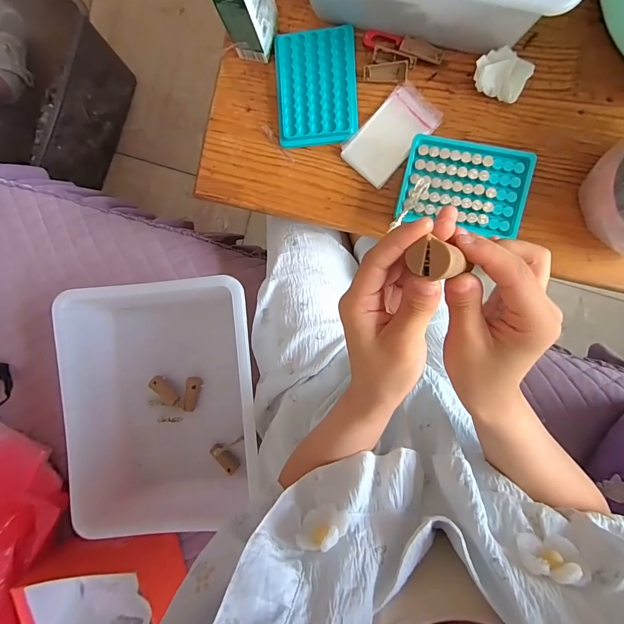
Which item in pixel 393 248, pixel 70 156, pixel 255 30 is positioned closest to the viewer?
pixel 393 248

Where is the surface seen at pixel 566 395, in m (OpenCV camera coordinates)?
(0.373, 0.122, 0.536)

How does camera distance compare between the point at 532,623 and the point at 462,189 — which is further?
the point at 462,189

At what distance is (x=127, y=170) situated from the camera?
1.054m

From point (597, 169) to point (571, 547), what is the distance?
358 millimetres

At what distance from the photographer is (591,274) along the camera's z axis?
16.69 inches

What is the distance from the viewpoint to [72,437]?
0.485 m

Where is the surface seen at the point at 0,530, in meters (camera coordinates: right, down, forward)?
(-0.434, 0.305, 0.510)

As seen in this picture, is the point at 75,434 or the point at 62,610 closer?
the point at 75,434

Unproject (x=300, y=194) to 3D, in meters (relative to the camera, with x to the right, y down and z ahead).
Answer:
(-0.014, -0.148, 0.459)

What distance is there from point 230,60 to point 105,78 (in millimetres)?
795

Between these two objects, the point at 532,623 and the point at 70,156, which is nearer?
the point at 532,623

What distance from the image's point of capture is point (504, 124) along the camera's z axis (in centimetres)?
42.4

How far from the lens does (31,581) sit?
1.665ft

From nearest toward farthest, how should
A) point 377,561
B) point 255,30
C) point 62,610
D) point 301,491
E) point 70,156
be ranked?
1. point 377,561
2. point 301,491
3. point 255,30
4. point 62,610
5. point 70,156

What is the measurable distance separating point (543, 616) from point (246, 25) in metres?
0.553

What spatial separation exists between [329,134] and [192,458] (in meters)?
0.570

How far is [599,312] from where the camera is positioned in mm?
918

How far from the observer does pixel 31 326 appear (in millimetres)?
582

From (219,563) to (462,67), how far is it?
0.550 m

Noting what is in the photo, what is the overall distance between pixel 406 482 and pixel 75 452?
1.433 feet

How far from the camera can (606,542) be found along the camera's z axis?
24.2cm

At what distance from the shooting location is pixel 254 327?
0.541m
